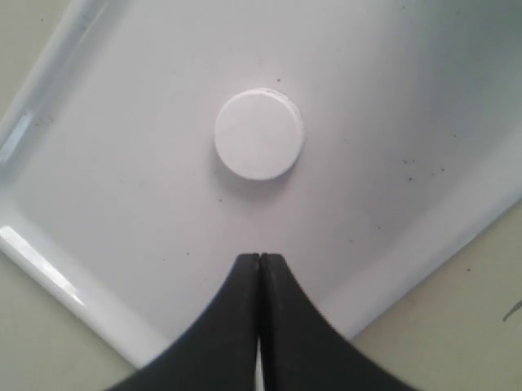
**will need to grip the small round white plastic cap, how wide is it**
3.8 centimeters

**Between the small round white plastic cap and the white tray, which is nearer the lens?**
the small round white plastic cap

